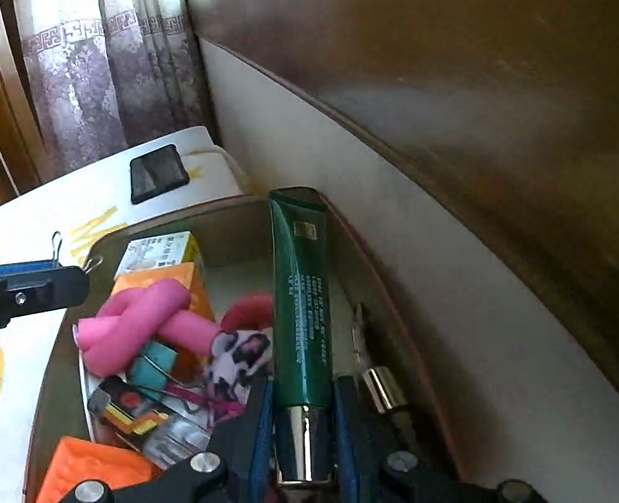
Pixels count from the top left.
> In this photo, does point (159, 268) lie less than 3.9 in from the point the shot was taken from? (yes/no)
no
> Which has the larger distance to the camera, point (30, 52) or point (166, 432)?
point (30, 52)
> Give the depth of point (477, 244) relative to the camera.
4.6 in
> What's the camera's distance to point (162, 323)?
6.3 in
> Point (152, 179) vs point (158, 143): is the first one nearer the camera? (yes/no)
yes
> What is the direct line distance between point (159, 268) and point (162, 323)?
3.6 in
